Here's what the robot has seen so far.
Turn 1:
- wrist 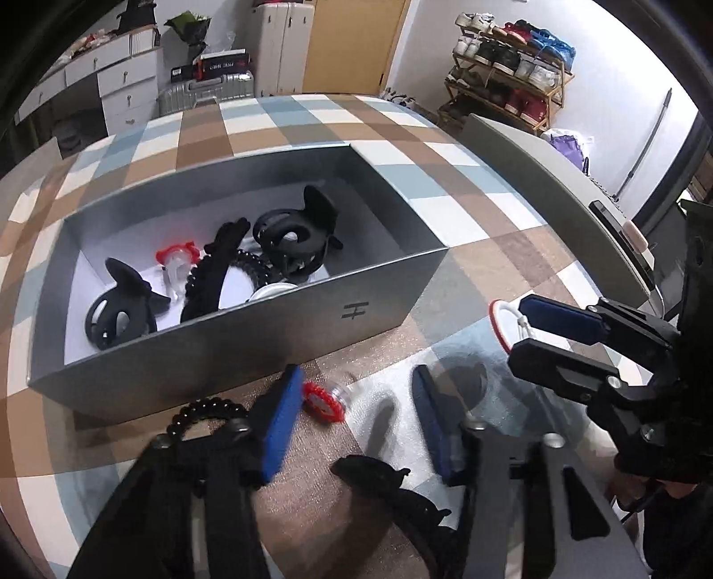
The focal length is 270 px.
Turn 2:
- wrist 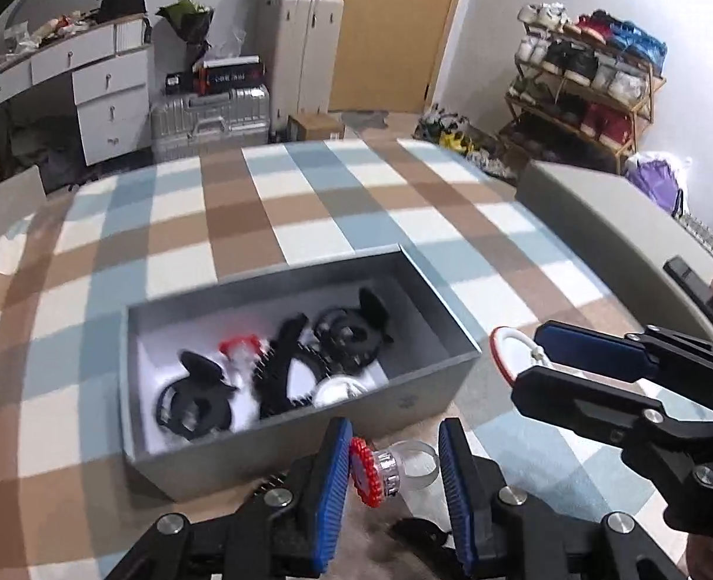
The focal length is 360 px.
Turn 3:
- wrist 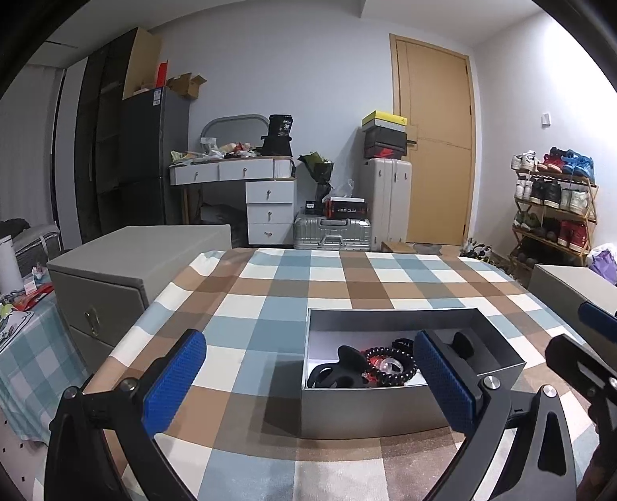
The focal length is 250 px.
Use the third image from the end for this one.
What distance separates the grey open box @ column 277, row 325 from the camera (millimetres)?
92 mm, roughly.
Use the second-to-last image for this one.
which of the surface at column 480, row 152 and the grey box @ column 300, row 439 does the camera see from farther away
Looks like the surface at column 480, row 152.
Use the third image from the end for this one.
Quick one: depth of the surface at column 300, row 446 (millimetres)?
Estimated at 112 mm.
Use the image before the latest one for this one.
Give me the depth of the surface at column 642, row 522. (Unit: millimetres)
I'd estimate 159 mm.
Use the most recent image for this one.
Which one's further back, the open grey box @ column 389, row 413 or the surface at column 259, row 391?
The surface at column 259, row 391, I'd say.
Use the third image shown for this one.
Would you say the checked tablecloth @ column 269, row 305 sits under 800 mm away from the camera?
Yes.
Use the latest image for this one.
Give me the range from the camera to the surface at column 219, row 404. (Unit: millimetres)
Estimated at 171 mm.
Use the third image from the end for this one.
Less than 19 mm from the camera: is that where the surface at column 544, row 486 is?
No.
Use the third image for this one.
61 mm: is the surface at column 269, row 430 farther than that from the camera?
Yes.
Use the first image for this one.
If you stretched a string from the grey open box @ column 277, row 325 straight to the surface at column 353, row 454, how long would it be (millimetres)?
Estimated: 67 mm.
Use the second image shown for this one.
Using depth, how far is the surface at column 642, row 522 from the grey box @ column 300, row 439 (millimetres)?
About 250 mm apart.
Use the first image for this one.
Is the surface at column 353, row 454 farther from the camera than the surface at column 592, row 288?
No.
